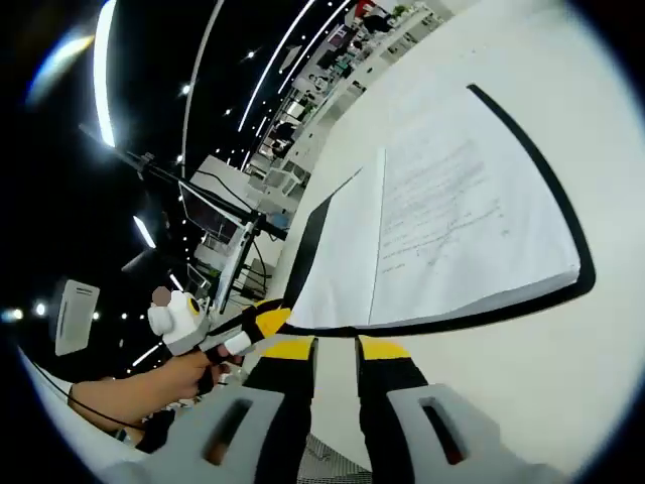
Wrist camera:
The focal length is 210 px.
Which object, pixel [460, 128] or pixel [441, 347], has more distance to the camera? Answer: pixel [460, 128]
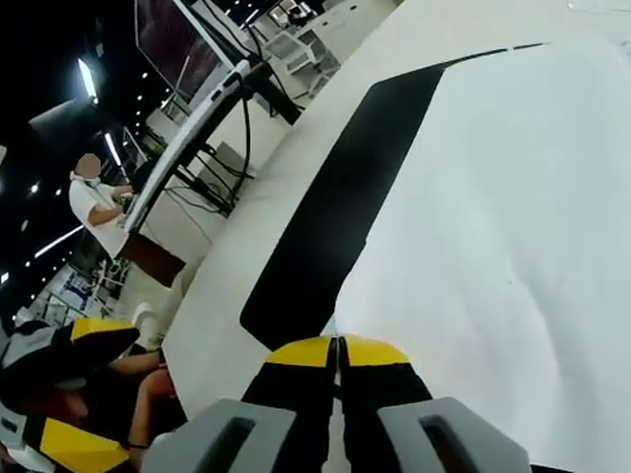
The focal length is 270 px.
Which object, pixel [373, 282] or pixel [199, 344], has more distance to the camera? Answer: pixel [199, 344]
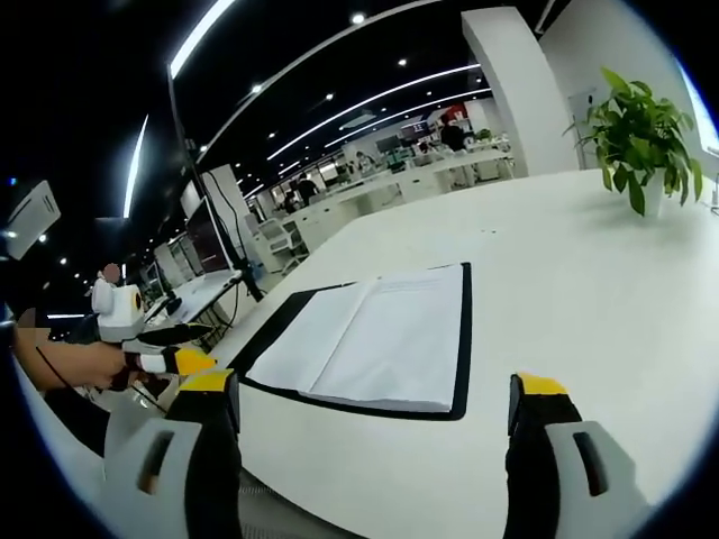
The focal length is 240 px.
Which object, pixel [260, 272] or pixel [349, 218], has more distance to the camera? Answer: pixel [260, 272]
